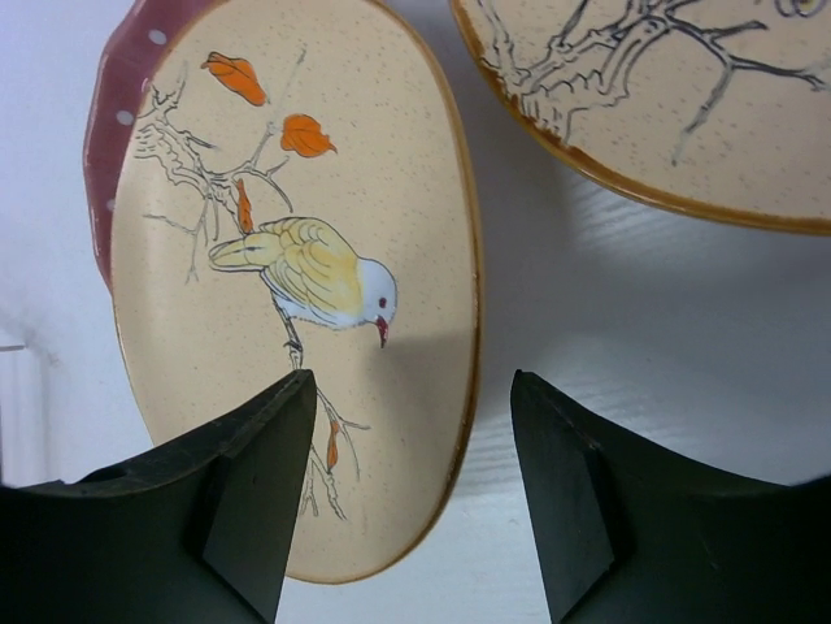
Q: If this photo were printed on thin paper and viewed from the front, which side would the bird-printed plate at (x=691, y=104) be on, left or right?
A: right
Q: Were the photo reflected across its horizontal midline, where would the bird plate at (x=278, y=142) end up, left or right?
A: left
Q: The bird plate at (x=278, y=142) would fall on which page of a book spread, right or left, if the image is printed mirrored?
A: right
